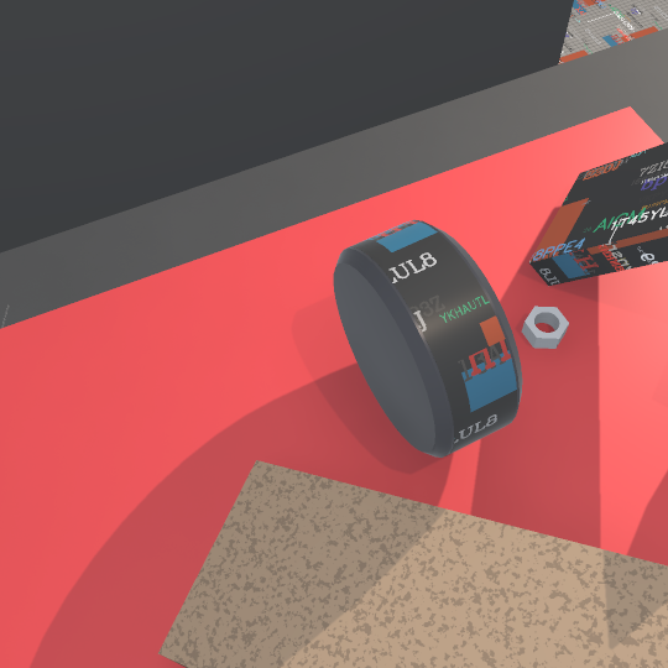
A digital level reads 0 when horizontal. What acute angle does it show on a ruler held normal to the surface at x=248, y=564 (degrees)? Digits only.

71

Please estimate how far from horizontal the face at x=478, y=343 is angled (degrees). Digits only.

38

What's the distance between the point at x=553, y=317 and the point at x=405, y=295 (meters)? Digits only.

0.111

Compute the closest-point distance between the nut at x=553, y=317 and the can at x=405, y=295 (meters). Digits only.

0.037

